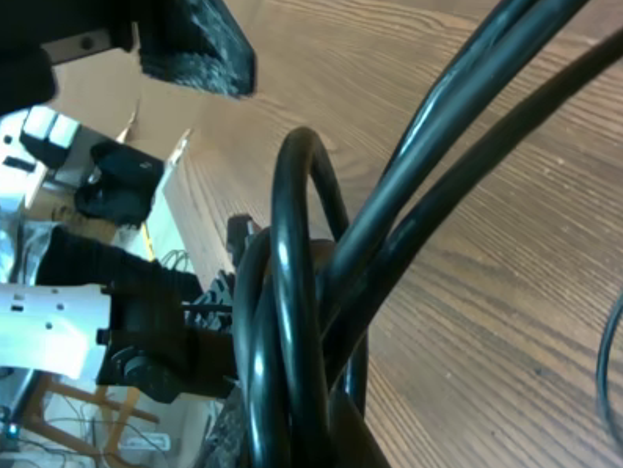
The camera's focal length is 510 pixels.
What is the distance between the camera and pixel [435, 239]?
39.9 cm

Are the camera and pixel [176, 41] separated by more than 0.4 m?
no

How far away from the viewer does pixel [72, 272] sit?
144.3 cm

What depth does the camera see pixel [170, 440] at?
217.5 cm

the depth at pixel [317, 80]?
63.5 cm

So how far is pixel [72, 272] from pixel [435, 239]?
130.4 cm

